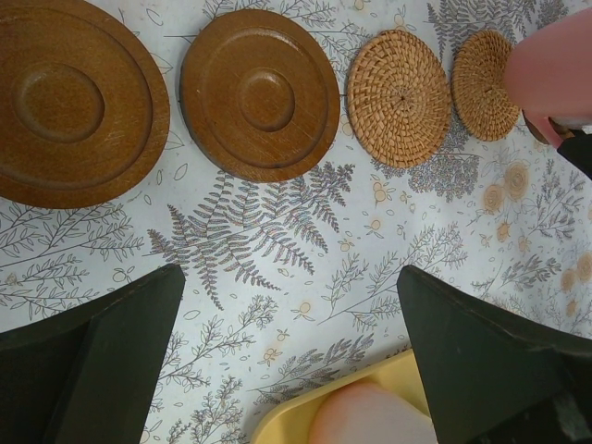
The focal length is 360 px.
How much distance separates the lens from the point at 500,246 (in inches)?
14.42

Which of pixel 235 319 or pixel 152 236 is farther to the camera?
pixel 235 319

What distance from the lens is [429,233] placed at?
1.050 feet

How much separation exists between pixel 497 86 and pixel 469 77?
38 mm

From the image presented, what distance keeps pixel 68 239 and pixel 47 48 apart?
0.099 m

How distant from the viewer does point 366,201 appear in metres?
0.287

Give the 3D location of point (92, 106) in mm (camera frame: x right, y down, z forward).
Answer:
(-111, -65, 191)

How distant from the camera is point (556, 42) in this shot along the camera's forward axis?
0.852ft

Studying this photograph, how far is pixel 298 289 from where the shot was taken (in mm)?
266

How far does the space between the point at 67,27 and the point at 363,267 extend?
243 mm

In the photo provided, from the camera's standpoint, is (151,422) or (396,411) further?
(396,411)

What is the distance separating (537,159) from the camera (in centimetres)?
38.1

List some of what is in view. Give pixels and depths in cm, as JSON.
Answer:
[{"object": "table", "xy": [277, 231], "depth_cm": 25.5}]

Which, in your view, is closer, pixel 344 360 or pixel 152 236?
pixel 152 236

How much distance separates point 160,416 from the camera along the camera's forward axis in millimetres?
229

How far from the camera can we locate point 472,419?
0.089m

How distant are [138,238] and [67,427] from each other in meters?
0.151

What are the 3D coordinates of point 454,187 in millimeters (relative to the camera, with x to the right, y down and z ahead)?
(144, -37, 329)
